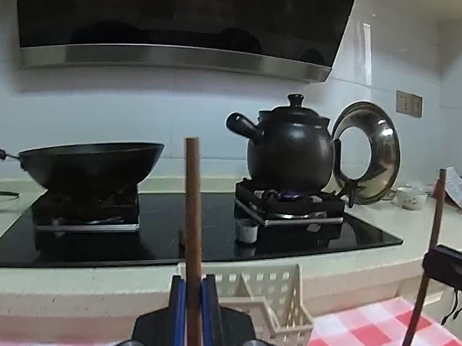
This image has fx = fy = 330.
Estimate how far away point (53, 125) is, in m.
0.883
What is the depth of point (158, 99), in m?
0.931
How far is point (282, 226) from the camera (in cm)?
67.8
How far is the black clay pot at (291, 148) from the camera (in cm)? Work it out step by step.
Physical size ≈ 18.9 cm
Edge pixels: (273, 109), (299, 191)
Size in the image = sqrt((299 - 273)^2 + (191 - 109)^2) = 86 px
Depth = focal length * physical size / size in the image = 330 * 18.9 / 86 = 72.5 cm
